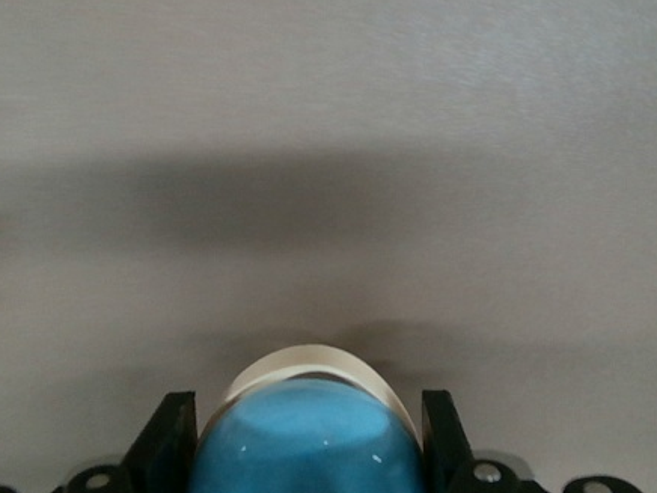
Prompt: how much behind the blue bell at (308, 459) is pixel (562, 125)
Response: It's 3.6 cm deeper.

Prompt: How far back from the lens is pixel (229, 333)?
Response: Approximately 18.6 cm.

Prompt: depth of pixel (516, 198)
Response: Maybe 17.0 cm.

